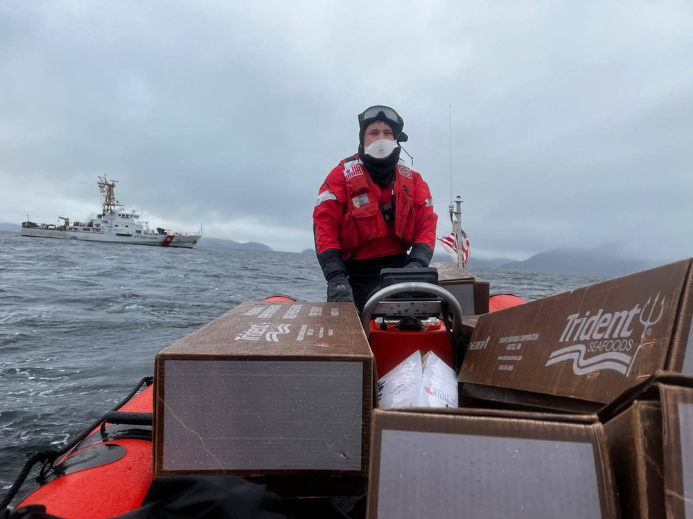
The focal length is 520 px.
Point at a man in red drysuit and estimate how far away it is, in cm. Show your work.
Location: (372, 212)
Edges: (357, 307), (390, 108)
Size in pixels = sqrt((390 - 357)^2 + (307 - 108)^2) = 202 px
Actual size: about 88.0 cm
Depth = focal length * actual size / size in pixels = 520 * 88.0 / 202 = 226.5 cm
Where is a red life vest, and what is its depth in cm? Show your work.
Location: (369, 207)
Edges: (344, 254), (402, 165)
Size in pixels = sqrt((402 - 344)^2 + (254 - 165)^2) = 106 px
Actual size: about 45.8 cm
Depth = focal length * actual size / size in pixels = 520 * 45.8 / 106 = 224.7 cm
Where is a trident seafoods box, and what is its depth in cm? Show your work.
Location: (270, 399)
Edges: (156, 405), (372, 393)
Size in pixels = sqrt((372 - 156)^2 + (405 - 393)^2) = 216 px
Actual size: about 43.4 cm
Depth = focal length * actual size / size in pixels = 520 * 43.4 / 216 = 104.5 cm
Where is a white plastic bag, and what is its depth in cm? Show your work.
Location: (402, 384)
Edges: (386, 407), (420, 352)
Size in pixels = sqrt((420 - 386)^2 + (407 - 352)^2) = 65 px
Actual size: about 16.7 cm
Depth = focal length * actual size / size in pixels = 520 * 16.7 / 65 = 133.6 cm
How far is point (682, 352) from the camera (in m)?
0.892
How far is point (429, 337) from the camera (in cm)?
160.8
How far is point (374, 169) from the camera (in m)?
2.241
